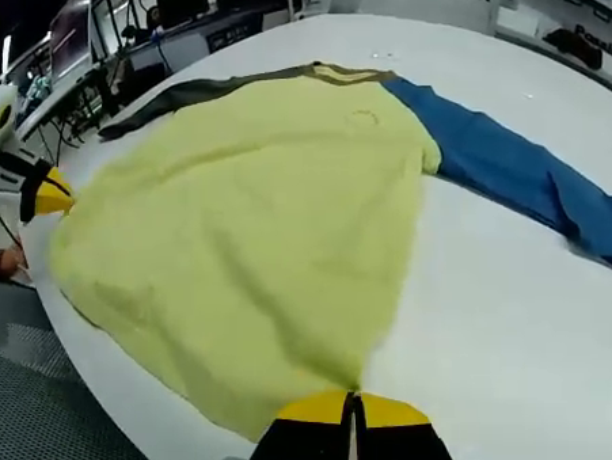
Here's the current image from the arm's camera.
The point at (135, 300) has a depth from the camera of 17.0 centimeters.
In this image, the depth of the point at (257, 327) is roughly 14.7 centimeters.
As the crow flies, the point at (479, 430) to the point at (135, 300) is 22.2 centimeters.
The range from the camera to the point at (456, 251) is 16.1 centimeters.
